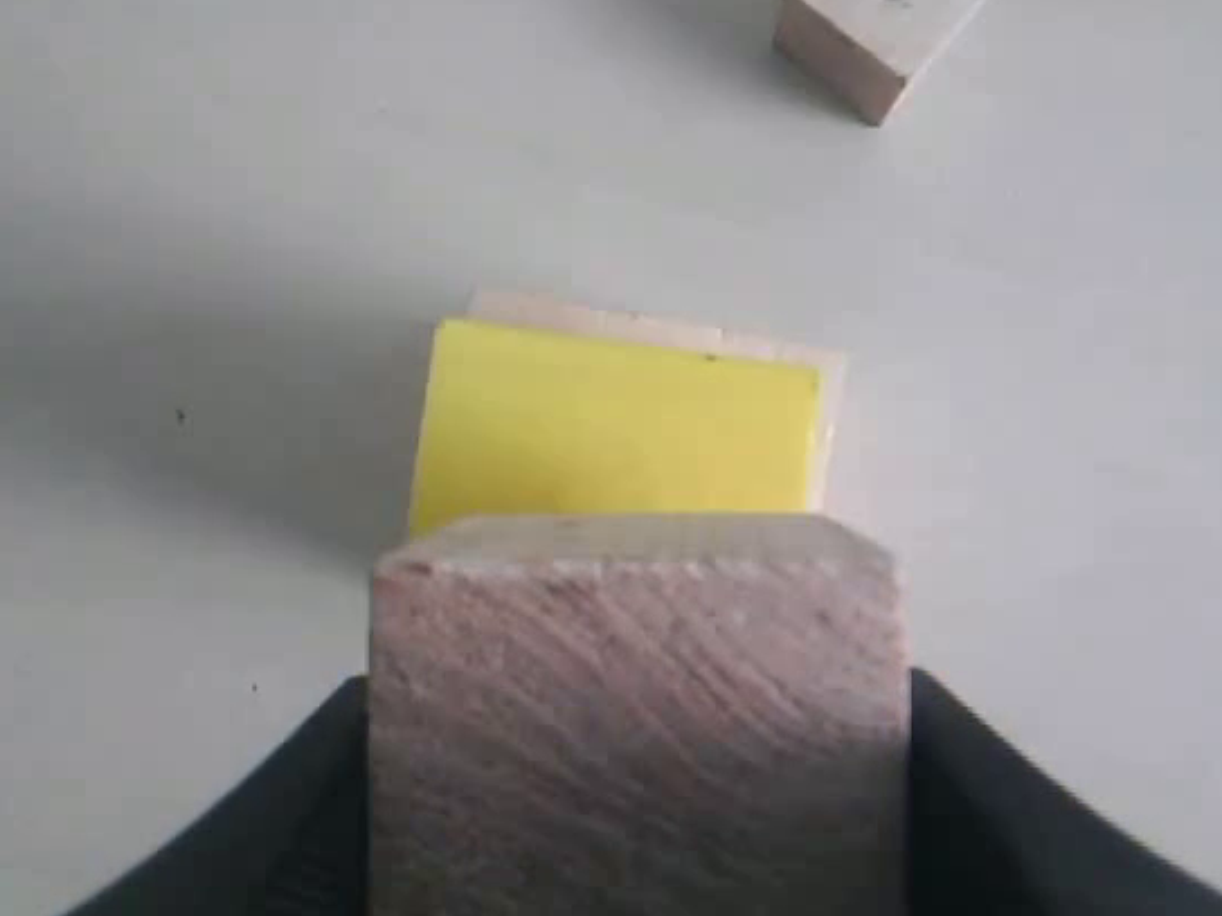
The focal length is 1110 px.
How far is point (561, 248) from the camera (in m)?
0.314
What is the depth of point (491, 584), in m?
0.092
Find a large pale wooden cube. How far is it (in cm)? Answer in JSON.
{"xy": [642, 716], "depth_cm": 9.3}
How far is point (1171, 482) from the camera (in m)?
0.302
